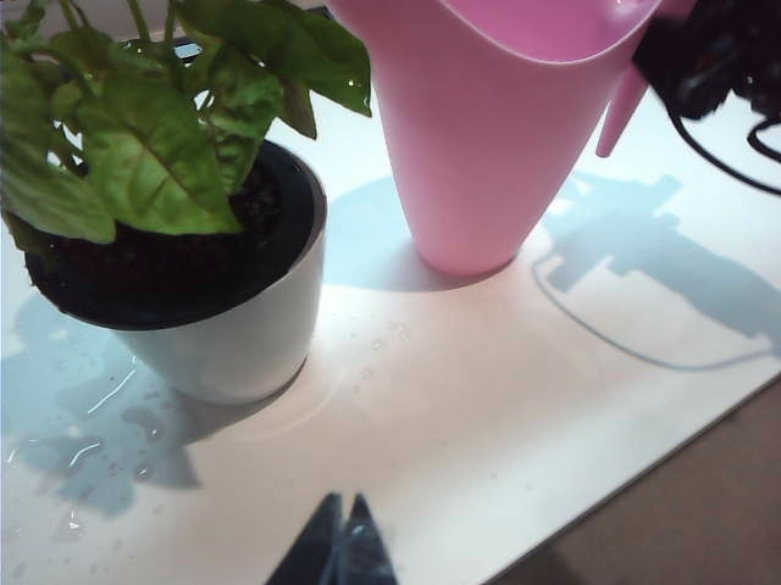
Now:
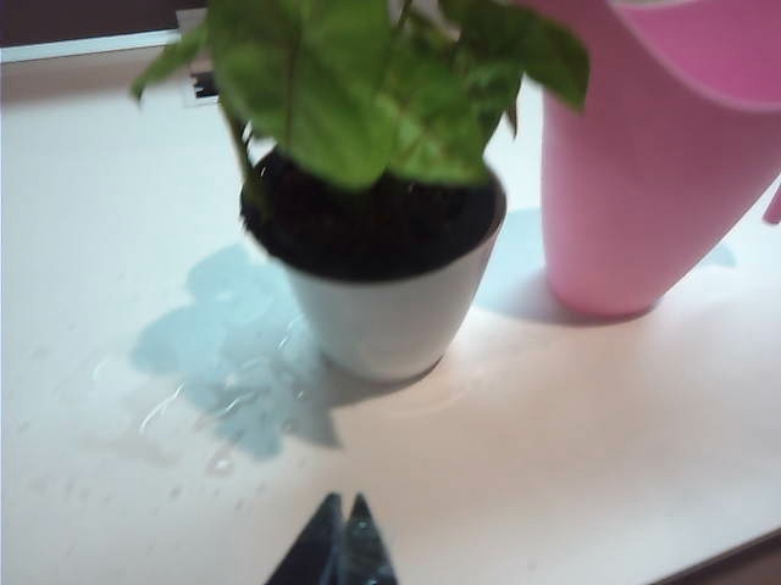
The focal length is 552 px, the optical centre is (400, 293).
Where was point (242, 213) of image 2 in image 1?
[26, 265]
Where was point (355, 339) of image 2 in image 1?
[192, 373]
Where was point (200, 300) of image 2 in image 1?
[30, 345]
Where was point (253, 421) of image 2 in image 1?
[102, 473]
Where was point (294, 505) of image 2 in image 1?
[156, 556]
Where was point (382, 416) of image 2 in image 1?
[246, 440]
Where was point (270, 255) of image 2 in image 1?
[62, 312]
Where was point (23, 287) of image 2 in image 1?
out of view
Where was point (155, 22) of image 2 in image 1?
out of view
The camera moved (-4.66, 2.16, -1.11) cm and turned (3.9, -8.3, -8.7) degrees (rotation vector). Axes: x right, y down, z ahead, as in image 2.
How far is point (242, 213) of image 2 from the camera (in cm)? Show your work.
Match in image 1: (26, 265)
Lens distortion: small
Without the rotation = (26, 265) rotated by (-3.9, 8.3, 8.7) degrees = (139, 257)
Parallax in x = 139 - 242 = -103 px
Pixels from centre = 139 - 400 = -261 px
Depth = (focal length * move right - pixels from centre * move ahead) / parallax = (552 * (-4.66) - (-261) * (-1.11)) / (-103) = (-2572.32 - 289.71) / (-103) = -2862.03 / (-103) = 27.8 cm
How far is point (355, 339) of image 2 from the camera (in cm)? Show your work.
Match in image 1: (192, 373)
Lens distortion: small
Without the rotation = (192, 373) rotated by (-3.9, 8.3, 8.7) degrees = (265, 382)
Parallax in x = 265 - 355 = -90 px
Pixels from centre = 265 - 400 = -135 px
Depth = (focal length * move right - pixels from centre * move ahead) / parallax = (552 * (-4.66) - (-135) * (-1.11)) / (-90) = (-2572.32 - 149.85) / (-90) = -2722.17 / (-90) = 30.2 cm
